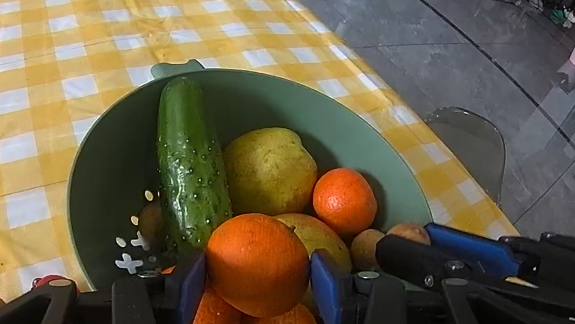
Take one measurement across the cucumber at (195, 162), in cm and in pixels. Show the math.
Actual size: about 3.6 cm
Edge pixels: (158, 168), (223, 159)
Size in pixels = sqrt((223 - 158)^2 + (168 - 159)^2) = 66 px
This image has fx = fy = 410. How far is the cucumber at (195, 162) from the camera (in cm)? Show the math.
Distance from the camera = focal length * actual size / size in pixels = 410 * 3.6 / 66 = 22.4 cm
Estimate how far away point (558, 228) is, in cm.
107.0
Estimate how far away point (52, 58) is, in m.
0.341
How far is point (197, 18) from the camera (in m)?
0.448
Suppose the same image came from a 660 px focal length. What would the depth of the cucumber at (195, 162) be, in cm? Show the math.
Distance from the camera = focal length * actual size / size in pixels = 660 * 3.6 / 66 = 36.0 cm
